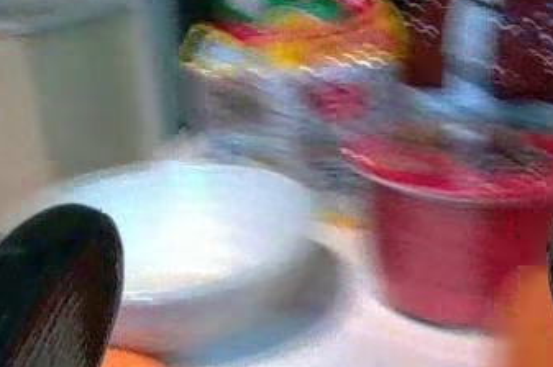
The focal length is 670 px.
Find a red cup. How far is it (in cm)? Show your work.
Position in the image: (457, 226)
Endpoints: (476, 169), (480, 327)
Size in pixels = sqrt((480 - 476)^2 + (327 - 169)^2) = 158 px
Physical size: about 7.9 cm
Distance from the camera = focal length * physical size / size in pixels = 670 * 7.9 / 158 = 33.5 cm
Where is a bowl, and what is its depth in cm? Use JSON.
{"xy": [215, 235], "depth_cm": 38.9}
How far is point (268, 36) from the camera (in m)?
0.469
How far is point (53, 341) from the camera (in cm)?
7.3
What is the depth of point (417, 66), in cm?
42.0
